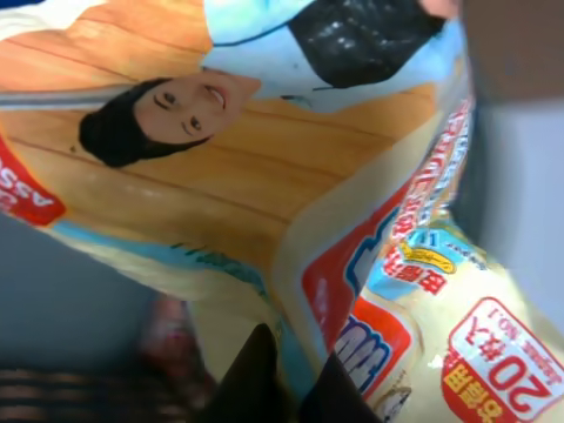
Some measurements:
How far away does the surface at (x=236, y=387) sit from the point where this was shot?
0.064 metres
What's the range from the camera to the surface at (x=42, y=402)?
0.265 metres
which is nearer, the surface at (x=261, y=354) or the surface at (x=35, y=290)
the surface at (x=261, y=354)
